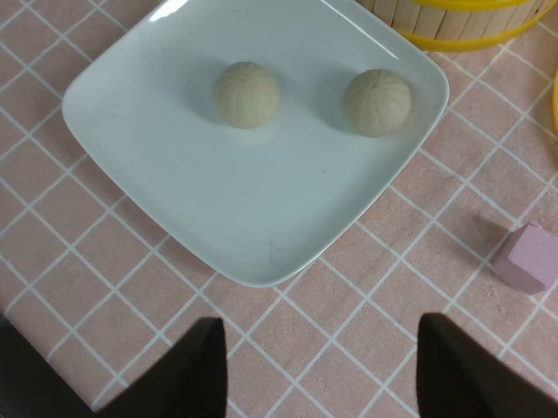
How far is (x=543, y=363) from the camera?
1.194 ft

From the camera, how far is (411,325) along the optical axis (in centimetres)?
37.7

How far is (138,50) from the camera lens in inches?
17.64

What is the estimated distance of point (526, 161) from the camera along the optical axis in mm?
410

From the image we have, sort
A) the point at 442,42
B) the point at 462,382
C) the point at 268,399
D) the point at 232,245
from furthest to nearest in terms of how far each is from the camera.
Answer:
the point at 442,42, the point at 232,245, the point at 268,399, the point at 462,382

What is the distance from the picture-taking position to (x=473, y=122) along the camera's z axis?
0.422 metres

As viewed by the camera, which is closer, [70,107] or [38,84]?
[70,107]

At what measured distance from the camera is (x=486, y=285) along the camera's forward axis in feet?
1.257

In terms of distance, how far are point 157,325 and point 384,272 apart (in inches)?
6.74

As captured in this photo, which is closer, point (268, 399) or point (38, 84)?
point (268, 399)

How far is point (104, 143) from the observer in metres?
0.426

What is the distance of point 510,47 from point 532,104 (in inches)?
2.18

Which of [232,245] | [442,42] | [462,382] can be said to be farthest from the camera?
[442,42]

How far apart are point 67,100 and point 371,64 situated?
0.800 feet

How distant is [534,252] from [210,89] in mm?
279

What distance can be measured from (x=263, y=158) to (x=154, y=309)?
0.142 meters

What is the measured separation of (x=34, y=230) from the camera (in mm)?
414

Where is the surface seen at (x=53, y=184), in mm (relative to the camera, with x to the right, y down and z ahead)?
(-177, -19, 426)

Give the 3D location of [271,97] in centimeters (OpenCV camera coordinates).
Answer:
(-0.5, -8.6, 40.8)

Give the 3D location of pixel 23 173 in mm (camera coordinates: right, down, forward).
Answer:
(-203, -28, 430)

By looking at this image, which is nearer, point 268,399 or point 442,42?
point 268,399

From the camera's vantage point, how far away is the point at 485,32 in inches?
16.60

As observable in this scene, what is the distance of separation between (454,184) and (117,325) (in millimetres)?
276
